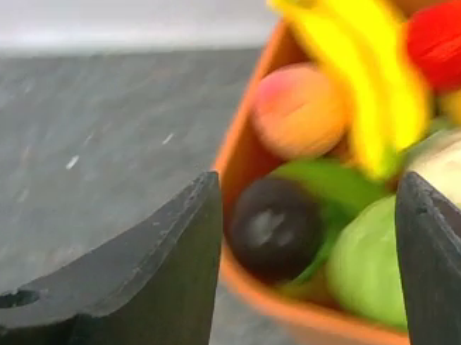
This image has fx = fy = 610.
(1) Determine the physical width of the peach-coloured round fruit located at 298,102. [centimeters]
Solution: 6.2
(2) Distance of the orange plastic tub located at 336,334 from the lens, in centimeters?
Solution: 33.3
